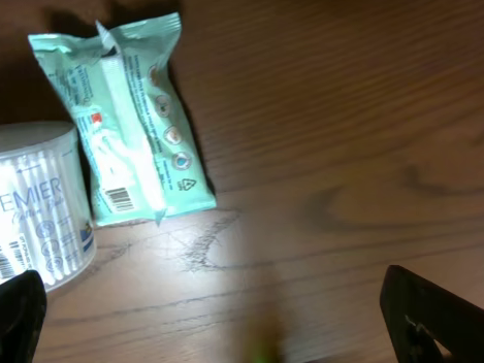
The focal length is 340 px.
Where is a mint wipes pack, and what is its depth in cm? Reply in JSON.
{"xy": [104, 69], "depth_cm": 18.1}
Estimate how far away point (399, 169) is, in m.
0.24
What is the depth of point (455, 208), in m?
0.26
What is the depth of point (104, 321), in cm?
27.8
